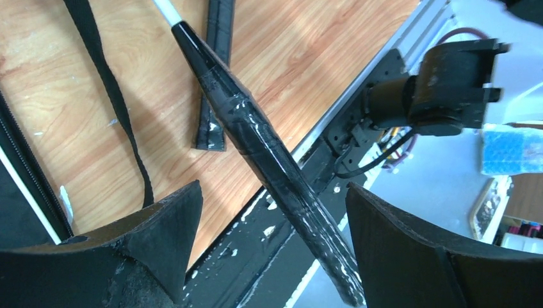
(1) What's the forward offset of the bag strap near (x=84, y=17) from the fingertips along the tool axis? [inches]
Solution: The along-axis distance from the fingertips to the bag strap near (x=84, y=17) works out to 4.9 inches.
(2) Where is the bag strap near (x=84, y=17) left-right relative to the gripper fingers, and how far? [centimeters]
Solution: The sideways correction needed to align the end effector with the bag strap near (x=84, y=17) is 14.1 centimeters to the left.
